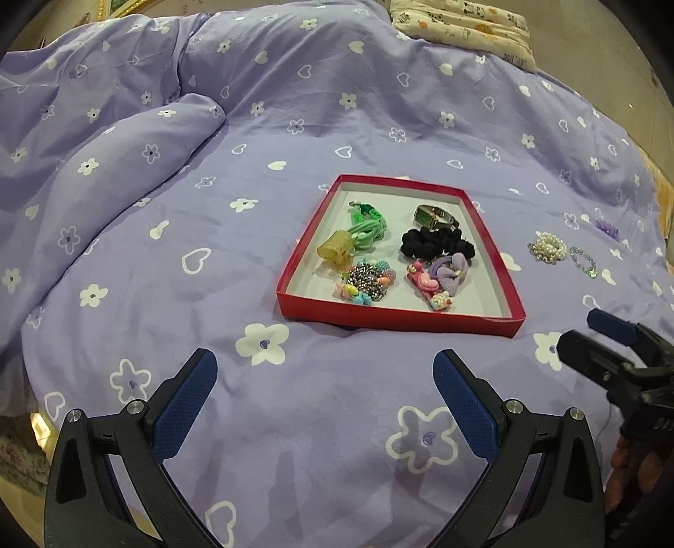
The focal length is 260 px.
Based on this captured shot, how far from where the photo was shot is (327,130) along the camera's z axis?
532mm

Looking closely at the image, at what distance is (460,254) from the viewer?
244mm

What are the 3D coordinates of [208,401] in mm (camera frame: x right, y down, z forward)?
(-87, 92, 164)

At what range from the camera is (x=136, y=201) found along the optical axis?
404 millimetres

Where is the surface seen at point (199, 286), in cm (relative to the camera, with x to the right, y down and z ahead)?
(-12.9, 0.9, 24.7)

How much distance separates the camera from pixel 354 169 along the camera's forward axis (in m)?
0.474

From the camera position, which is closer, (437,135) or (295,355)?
(295,355)

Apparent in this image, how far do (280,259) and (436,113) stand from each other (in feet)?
1.741

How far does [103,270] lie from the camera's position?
26.0cm

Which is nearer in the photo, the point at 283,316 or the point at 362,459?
the point at 362,459

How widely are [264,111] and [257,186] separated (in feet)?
1.003

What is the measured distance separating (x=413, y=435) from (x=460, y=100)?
2.306ft

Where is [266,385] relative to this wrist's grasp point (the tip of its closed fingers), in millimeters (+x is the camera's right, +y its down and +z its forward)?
(-42, 41, 39)

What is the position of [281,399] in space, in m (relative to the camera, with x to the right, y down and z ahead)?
(-0.028, 0.078, 0.153)

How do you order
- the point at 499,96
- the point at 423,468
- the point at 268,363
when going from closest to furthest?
the point at 423,468 < the point at 268,363 < the point at 499,96

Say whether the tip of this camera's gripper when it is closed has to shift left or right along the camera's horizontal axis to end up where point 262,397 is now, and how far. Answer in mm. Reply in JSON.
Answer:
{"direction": "left", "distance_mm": 42}

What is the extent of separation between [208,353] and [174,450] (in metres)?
0.046

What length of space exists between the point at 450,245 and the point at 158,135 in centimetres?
58.2

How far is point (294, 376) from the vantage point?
6.70 inches

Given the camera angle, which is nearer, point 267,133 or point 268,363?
point 268,363

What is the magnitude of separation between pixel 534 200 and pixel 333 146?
453mm

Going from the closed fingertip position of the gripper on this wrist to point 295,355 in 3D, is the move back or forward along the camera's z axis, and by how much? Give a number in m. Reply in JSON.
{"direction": "forward", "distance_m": 0.064}

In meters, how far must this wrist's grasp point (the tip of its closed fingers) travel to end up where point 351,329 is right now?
0.083

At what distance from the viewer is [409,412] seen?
12.7cm

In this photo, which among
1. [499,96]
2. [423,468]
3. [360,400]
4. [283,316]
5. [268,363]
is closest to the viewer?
[423,468]

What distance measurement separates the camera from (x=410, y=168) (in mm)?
473

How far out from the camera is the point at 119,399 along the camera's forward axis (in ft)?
0.495
